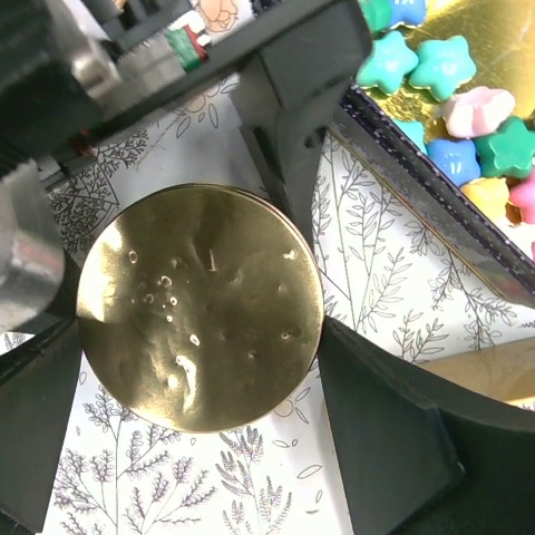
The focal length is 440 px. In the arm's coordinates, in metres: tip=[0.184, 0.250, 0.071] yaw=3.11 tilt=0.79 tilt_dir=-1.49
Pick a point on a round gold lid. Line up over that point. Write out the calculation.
Round gold lid: pixel (201, 303)
Where the gripper would land: (201, 328)
Gap right in the picture ≈ 0.001 m
Gap up in the picture ≈ 0.010 m
Picture right, in the arm's axes = (cos(yaw), sin(yaw)) = (cos(3.11), sin(3.11)) = (-1.000, 0.032)
Picture up, in the arm's axes = (-sin(yaw), cos(yaw)) = (-0.032, -1.000)
Move = gap right · picture right + gap up · picture up = 0.001 · (-1.000, 0.032) + 0.010 · (-0.032, -1.000) = (-0.001, -0.010) m
New position = tip + move = (0.184, 0.250) + (-0.001, -0.010) = (0.183, 0.240) m
Distance to move = √((-0.001)² + (-0.010)²) = 0.010 m
Lined up already (within 0.02 m)? 0.010 < 0.02, so yes
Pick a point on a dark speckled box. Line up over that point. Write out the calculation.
Dark speckled box: pixel (365, 128)
Where the gripper would land: (201, 328)
Gap right in the picture ≈ 0.054 m
Gap up in the picture ≈ 0.068 m
Picture right, in the arm's axes = (cos(yaw), sin(yaw)) = (cos(3.11), sin(3.11)) = (-1.000, 0.032)
Picture up, in the arm's axes = (-sin(yaw), cos(yaw)) = (-0.032, -1.000)
Move = gap right · picture right + gap up · picture up = 0.054 · (-1.000, 0.032) + 0.068 · (-0.032, -1.000) = (-0.056, -0.066) m
New position = tip + move = (0.184, 0.250) + (-0.056, -0.066) = (0.128, 0.184) m
Distance to move = √((-0.056)² + (-0.066)²) = 0.087 m
Lined up already (within 0.02 m)? 0.087 ≥ 0.02, so no
